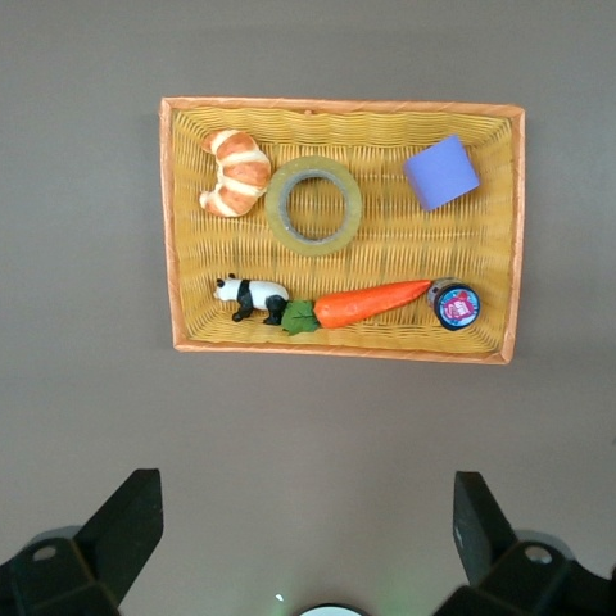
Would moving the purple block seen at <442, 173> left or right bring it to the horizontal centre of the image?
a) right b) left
b)
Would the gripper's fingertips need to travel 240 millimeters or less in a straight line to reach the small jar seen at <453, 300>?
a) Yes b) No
b)
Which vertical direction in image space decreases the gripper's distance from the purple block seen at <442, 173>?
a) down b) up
b)
